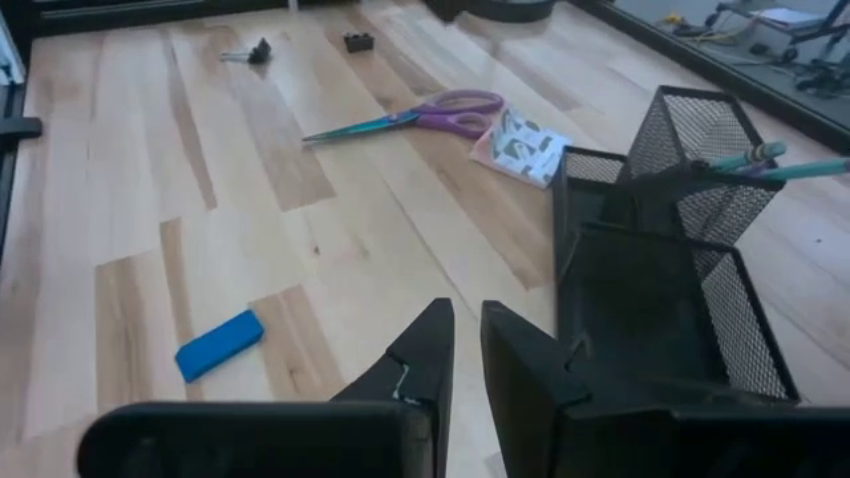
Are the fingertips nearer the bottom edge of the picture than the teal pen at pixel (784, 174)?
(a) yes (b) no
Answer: a
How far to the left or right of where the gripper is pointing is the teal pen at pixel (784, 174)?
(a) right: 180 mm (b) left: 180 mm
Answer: a
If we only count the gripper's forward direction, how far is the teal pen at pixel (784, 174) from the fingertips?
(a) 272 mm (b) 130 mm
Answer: b
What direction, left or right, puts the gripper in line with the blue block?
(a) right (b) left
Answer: b
